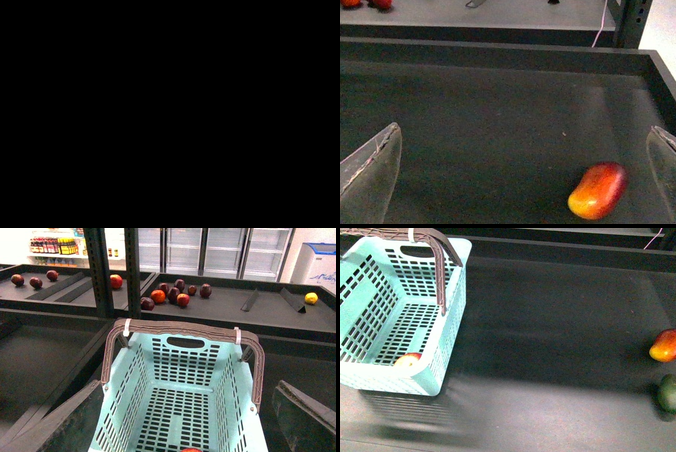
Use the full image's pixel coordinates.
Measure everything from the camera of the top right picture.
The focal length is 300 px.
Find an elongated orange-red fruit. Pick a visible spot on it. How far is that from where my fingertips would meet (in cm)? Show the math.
Where the fingertips would meet: at (523, 136), depth ≈ 10.0 cm
Elongated orange-red fruit: at (597, 191), depth ≈ 45.9 cm
Forward = object depth - fingertip depth = 45.9 - 10.0 = 35.9 cm
Right of the fingertips ≈ 14.3 cm
Down from the fingertips ≈ 16.6 cm
Straight-line distance = sqrt(forward^2 + right^2 + down^2) = sqrt(35.9^2 + 14.3^2 + 16.6^2) = 42.1 cm
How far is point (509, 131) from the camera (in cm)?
64.4
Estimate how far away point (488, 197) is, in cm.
51.2
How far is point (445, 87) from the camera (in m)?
0.77
